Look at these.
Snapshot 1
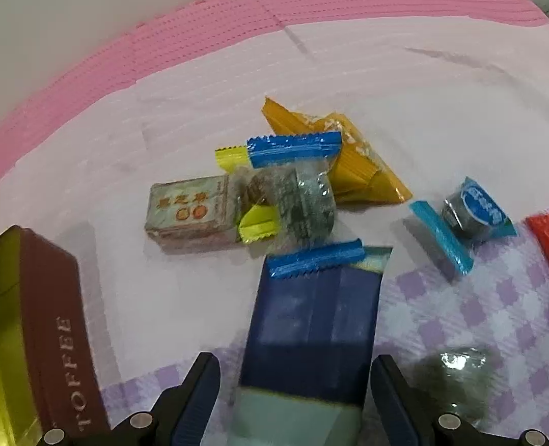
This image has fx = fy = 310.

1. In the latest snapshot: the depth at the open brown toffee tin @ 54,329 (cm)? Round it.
13 cm from the camera.
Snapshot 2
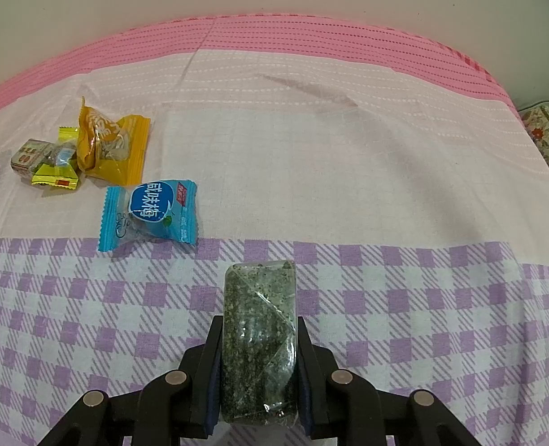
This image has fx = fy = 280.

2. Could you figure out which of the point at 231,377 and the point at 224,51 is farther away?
The point at 224,51, it's more distant.
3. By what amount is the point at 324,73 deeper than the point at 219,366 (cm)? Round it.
I'd say 20 cm.
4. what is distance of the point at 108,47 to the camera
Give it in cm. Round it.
Looks like 32 cm.
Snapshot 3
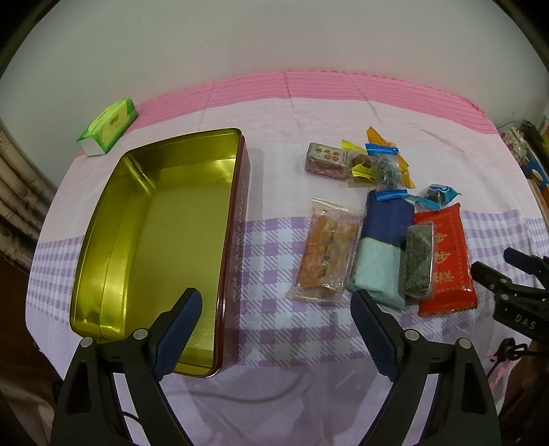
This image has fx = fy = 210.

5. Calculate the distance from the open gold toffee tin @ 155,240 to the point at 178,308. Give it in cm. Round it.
They're about 16 cm apart.
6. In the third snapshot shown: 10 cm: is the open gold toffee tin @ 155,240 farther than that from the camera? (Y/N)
Y.
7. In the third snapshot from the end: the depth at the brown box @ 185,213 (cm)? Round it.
The depth is 15 cm.
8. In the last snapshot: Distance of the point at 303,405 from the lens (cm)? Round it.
The point at 303,405 sits about 13 cm away.
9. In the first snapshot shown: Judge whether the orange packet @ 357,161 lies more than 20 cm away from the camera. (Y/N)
N.
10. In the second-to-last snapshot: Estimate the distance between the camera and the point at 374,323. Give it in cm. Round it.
14 cm from the camera.
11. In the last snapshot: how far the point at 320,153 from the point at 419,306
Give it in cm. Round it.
Around 19 cm.
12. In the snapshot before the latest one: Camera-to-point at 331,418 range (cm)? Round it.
6 cm.
